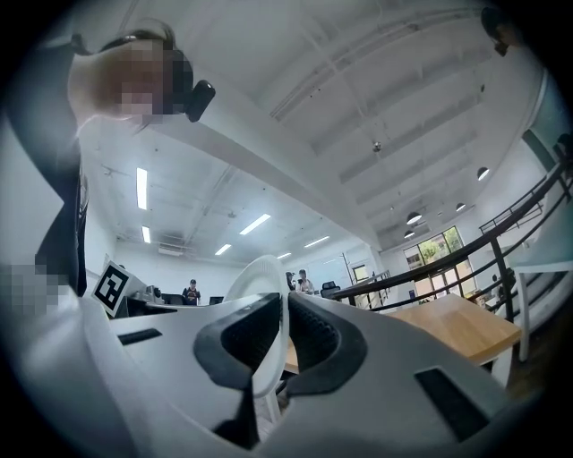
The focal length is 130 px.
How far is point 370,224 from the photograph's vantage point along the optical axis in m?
5.990

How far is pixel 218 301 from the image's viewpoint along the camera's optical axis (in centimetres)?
208.6

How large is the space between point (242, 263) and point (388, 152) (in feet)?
25.655

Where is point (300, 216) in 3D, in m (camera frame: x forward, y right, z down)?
(5.011, 0.568, -0.419)

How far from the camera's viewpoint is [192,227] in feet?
13.653

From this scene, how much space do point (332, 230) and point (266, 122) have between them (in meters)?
5.288

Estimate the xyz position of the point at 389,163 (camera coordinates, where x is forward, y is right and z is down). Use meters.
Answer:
(3.070, 2.978, -1.849)

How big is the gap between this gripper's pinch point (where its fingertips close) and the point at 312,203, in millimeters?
1856

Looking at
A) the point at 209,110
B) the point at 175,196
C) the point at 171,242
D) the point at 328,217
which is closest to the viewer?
the point at 209,110

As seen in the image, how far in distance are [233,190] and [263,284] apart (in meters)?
3.517

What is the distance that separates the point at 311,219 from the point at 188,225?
4.552 meters

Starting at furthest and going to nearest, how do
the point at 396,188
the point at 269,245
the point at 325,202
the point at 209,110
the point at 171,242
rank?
the point at 269,245 > the point at 171,242 > the point at 396,188 > the point at 325,202 > the point at 209,110

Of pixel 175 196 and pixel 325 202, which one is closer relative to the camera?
pixel 325 202

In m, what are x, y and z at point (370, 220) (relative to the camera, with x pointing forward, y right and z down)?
(5.697, 3.957, -0.355)

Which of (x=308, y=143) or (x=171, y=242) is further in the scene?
(x=171, y=242)

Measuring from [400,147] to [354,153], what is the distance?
132.9cm

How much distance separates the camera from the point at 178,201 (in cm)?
308.5

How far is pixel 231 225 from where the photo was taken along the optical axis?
470.5 centimetres

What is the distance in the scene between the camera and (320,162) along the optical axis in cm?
282.7

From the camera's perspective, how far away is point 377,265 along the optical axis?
4853 millimetres

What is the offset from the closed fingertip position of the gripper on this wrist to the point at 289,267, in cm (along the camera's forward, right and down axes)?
(689.9, 24.4, 201.1)

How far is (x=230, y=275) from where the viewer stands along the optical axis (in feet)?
21.144

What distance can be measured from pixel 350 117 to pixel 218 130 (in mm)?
2588

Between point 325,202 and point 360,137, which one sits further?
point 360,137

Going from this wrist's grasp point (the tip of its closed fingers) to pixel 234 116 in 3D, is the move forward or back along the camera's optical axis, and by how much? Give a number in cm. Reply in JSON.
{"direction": "forward", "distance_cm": 98.5}

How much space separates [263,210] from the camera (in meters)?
4.266

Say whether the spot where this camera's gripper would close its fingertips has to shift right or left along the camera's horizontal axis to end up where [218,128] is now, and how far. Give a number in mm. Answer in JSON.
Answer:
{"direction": "left", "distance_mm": 517}
